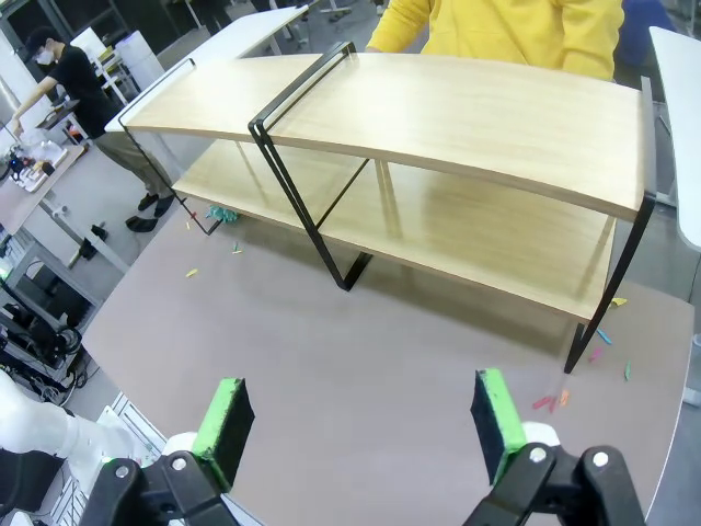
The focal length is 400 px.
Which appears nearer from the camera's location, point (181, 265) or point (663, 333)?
point (663, 333)

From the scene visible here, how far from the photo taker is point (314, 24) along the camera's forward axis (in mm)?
3447

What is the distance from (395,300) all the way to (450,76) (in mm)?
375

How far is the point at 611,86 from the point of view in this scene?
34.1 centimetres

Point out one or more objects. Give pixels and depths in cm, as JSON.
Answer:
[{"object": "shelves", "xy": [439, 110], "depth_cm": 37.7}]

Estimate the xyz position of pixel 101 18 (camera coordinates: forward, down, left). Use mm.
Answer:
(3915, -3528, 3494)

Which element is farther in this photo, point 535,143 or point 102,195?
point 102,195

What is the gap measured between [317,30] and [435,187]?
3.561 m

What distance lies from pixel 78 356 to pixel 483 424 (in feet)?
8.164

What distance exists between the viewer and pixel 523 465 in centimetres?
8.9

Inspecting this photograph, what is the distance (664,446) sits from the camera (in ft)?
1.284

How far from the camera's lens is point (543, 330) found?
555mm

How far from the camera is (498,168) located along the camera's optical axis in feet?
1.015

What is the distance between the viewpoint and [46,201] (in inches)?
61.29

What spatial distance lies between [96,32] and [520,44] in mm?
5939

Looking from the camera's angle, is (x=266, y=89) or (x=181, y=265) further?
(x=181, y=265)

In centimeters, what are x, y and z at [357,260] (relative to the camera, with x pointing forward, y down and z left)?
(73.0, -1.9, -1.2)

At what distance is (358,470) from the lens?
517mm
